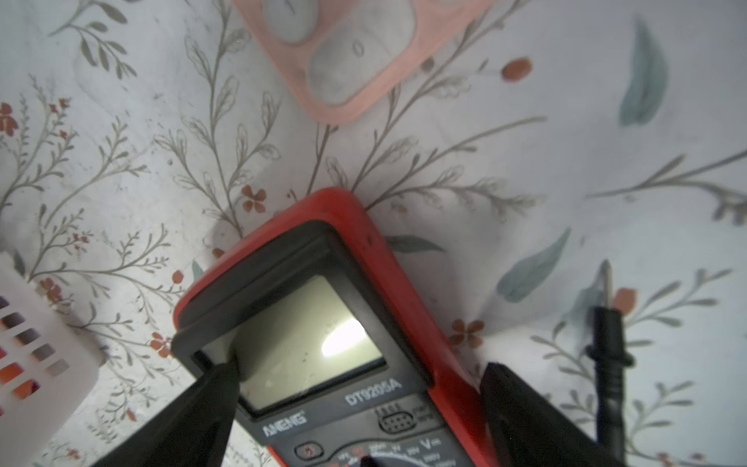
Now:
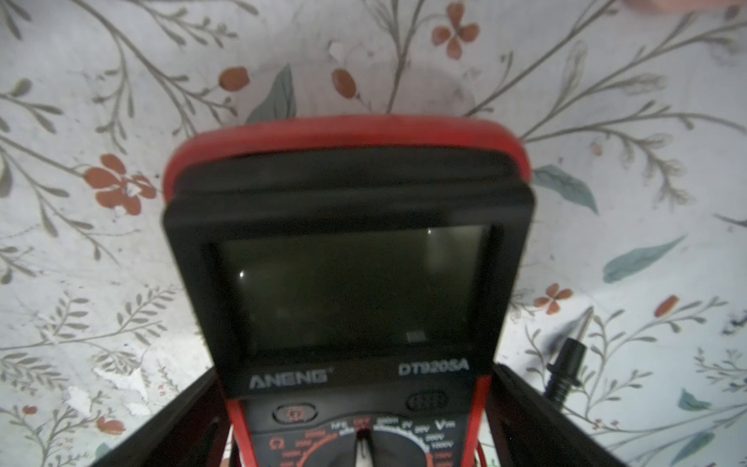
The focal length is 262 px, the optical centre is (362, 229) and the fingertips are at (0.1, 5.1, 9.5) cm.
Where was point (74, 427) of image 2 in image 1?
out of view
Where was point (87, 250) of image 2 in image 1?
[167, 381]
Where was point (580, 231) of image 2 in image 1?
[441, 270]
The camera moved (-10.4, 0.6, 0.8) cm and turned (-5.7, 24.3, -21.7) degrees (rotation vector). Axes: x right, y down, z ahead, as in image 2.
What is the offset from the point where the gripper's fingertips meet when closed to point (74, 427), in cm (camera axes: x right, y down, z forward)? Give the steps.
Same point in image 1: out of view, so can't triangulate
Estimated depth: about 12.6 cm
Right of the camera: about -13.9 cm
Down from the camera: about 9.0 cm
Offset = (right, down, depth) - fingertips = (-13.9, 9.0, 12.6) - (0.1, 5.1, 9.5) = (-14.0, 3.9, 3.1) cm
Would closing now pinch that exact spot? no
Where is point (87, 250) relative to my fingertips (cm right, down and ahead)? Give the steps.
Same point in image 1: (167, 381)
Lens distortion: small
Corrected for the turn = (167, 381) rotated by (5.7, -24.3, 21.7) degrees = (-171, 278)
Shift in x = -171 - 87 = -258 px
Pixels from centre = -171 - 362 = -533 px
Depth = (focal length * move right - pixels from centre * move ahead) / shift = (262 * (-10.4) - (-533) * 0.8) / (-258) = (-2724.8 - (-426.4)) / (-258) = -2298.4 / (-258) = 8.9 cm
Right of the camera = (x - centre x) * depth / focal length = (87 - 362) * 8.9 / 262 = -9.3 cm
Down from the camera = (y - centre y) * depth / focal length = (250 - 229) * 8.9 / 262 = 0.7 cm
Offset = (right, down, depth) - fingertips = (-9.3, 0.7, 8.9) - (0.1, 5.1, 9.5) = (-9.4, -4.4, -0.6) cm
Would closing now pinch that exact spot? no
